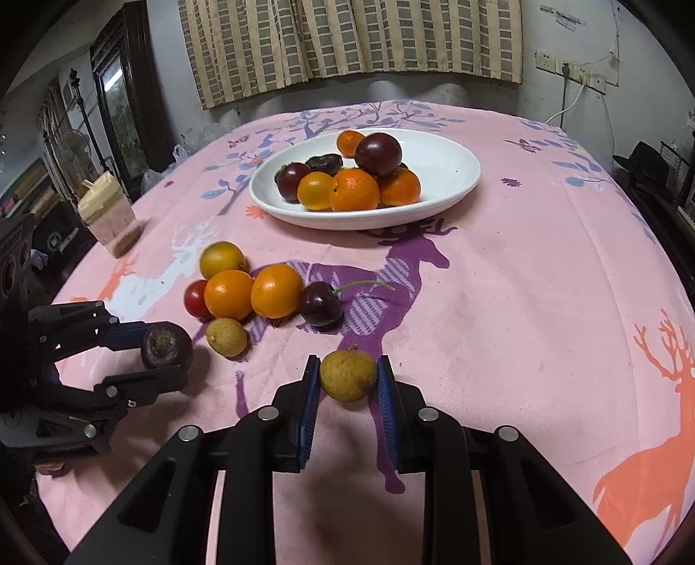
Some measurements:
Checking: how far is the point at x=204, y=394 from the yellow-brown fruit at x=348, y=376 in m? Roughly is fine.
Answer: ~0.11 metres
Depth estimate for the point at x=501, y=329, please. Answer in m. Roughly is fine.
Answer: ~0.15 metres
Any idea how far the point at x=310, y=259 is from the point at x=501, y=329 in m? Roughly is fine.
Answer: ~0.15 metres
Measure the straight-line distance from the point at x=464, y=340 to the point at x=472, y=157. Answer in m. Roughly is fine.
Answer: ~0.22 metres
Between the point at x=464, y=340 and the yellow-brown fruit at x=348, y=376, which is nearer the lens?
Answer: the yellow-brown fruit at x=348, y=376
